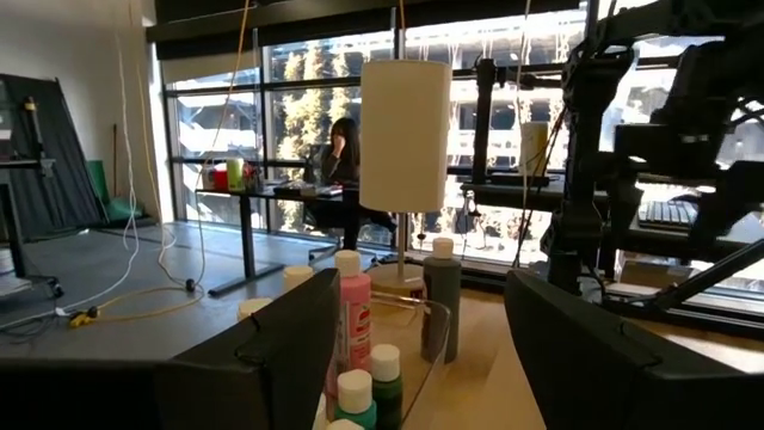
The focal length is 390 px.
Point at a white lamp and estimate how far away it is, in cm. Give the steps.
Position in the image: (404, 85)
Edges: (400, 294), (406, 61)
Apparent size = sqrt((406 - 400)^2 + (294 - 61)^2) = 233 px
Actual size: about 38.4 cm
Depth = focal length * actual size / apparent size = 390 * 38.4 / 233 = 64.3 cm
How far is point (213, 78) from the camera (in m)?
4.13
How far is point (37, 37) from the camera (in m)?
3.66
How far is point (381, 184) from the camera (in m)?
0.66
